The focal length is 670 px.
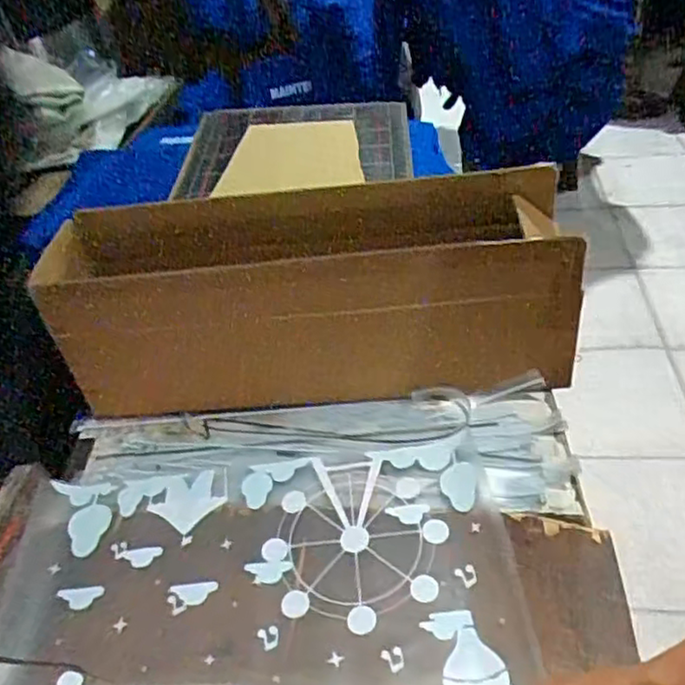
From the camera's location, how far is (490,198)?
0.816m

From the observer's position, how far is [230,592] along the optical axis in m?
0.671

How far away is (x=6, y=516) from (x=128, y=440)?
0.221 m

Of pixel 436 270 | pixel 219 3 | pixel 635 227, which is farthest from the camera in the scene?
pixel 635 227

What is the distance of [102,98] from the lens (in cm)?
215.5

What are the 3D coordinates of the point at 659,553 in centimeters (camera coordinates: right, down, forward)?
(72.5, 48.3, 154.2)

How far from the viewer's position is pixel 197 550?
0.713m

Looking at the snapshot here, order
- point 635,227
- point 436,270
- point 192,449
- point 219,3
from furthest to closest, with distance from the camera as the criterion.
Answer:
point 635,227
point 219,3
point 192,449
point 436,270

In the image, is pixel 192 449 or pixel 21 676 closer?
pixel 21 676

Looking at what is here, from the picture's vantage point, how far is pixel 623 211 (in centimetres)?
264.3

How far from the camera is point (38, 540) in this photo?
0.732 metres

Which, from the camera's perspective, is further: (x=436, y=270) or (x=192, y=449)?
(x=192, y=449)

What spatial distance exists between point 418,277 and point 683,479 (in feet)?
4.207

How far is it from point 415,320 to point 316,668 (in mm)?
383

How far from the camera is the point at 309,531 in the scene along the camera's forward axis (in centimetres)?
71.4

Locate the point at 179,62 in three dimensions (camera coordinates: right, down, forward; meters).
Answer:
(-0.516, -0.882, 2.126)

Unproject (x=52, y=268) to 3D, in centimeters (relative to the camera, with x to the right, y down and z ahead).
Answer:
(-32.0, -8.2, 74.4)

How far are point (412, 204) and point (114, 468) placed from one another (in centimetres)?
48.2

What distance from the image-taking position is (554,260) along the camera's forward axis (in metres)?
0.723

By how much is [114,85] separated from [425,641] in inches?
80.75

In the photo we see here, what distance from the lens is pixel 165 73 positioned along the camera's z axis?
214.9cm

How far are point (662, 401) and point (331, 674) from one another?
1573mm

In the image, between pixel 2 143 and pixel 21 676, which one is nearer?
pixel 21 676
